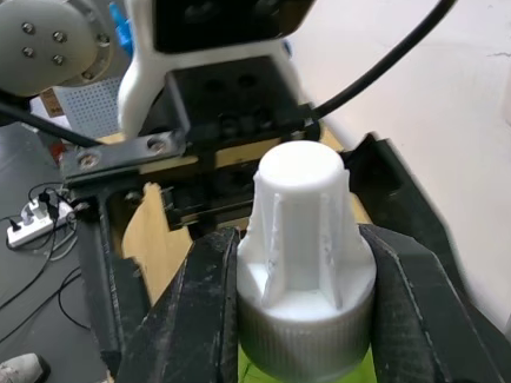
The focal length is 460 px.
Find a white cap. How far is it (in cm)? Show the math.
Pixel: (305, 264)
Endpoints: (238, 263), (373, 263)
Apparent size = 373 - 238 = 135 px
Physical size: about 2.4 cm
Distance = focal length * physical size / apparent size = 460 * 2.4 / 135 = 8.2 cm
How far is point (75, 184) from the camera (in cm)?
12.8
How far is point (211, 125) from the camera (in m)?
0.133
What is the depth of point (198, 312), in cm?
6.9
